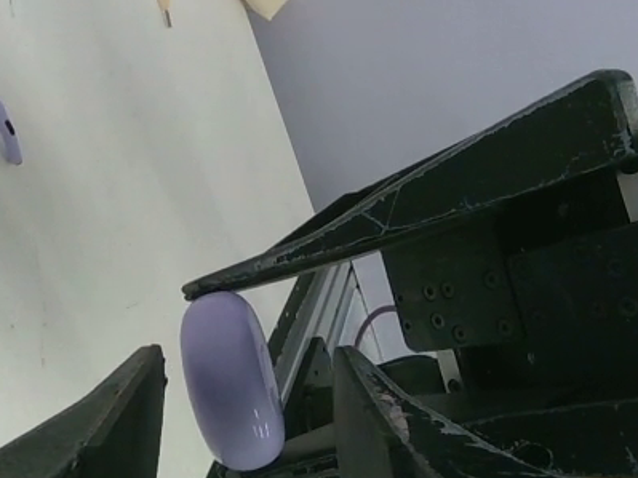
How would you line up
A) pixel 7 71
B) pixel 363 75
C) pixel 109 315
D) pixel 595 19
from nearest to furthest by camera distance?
pixel 7 71
pixel 109 315
pixel 595 19
pixel 363 75

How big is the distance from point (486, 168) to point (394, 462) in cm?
9.9

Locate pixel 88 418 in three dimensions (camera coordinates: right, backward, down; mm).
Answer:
(-36, -93, 28)

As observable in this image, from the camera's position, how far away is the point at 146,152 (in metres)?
0.414

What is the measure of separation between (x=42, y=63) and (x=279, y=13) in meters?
0.424

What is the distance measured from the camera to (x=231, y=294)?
6.54 inches

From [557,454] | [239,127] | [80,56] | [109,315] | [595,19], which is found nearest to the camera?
[557,454]

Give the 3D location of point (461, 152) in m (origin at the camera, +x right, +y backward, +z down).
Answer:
(0.036, -0.164, -0.022)

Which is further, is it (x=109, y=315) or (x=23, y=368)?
(x=109, y=315)

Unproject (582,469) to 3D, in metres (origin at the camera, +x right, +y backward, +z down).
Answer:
(0.064, -0.156, 0.056)

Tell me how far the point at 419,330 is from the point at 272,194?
1.400 feet

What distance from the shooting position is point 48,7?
344mm

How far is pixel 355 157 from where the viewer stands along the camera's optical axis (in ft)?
2.497

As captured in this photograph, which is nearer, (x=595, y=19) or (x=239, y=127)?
(x=239, y=127)

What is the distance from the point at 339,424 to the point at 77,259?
0.240 metres

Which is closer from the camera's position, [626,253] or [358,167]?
[626,253]

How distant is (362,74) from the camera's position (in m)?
0.720

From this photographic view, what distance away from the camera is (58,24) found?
13.82 inches

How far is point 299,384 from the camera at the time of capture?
0.572 meters

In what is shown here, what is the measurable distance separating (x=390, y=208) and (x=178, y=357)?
27.1 centimetres

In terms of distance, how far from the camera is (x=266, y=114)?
0.657 meters

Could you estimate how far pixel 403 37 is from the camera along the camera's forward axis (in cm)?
69.6

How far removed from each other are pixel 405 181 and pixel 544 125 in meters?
0.036
